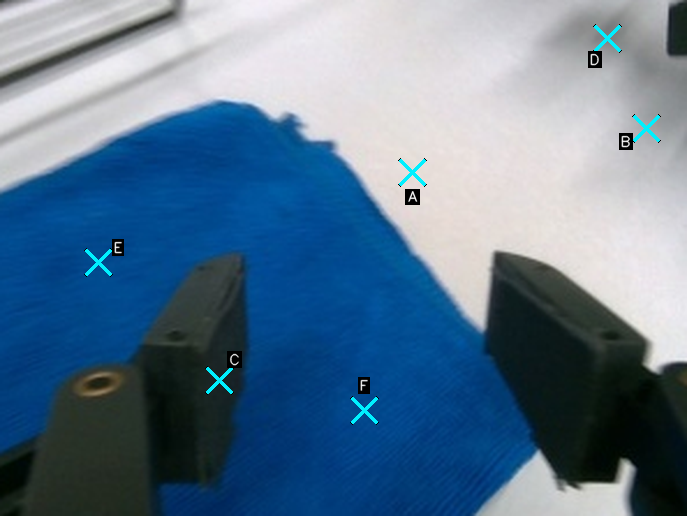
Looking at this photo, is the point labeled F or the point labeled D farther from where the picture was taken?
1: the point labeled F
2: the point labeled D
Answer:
2: the point labeled D
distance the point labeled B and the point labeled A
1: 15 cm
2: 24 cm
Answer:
1: 15 cm
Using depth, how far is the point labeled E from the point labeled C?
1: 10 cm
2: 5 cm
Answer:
1: 10 cm
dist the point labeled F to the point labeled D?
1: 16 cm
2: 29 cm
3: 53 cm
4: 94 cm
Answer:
2: 29 cm
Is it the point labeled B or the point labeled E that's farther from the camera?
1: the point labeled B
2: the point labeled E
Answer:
1: the point labeled B
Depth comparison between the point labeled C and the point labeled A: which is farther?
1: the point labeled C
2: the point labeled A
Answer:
2: the point labeled A
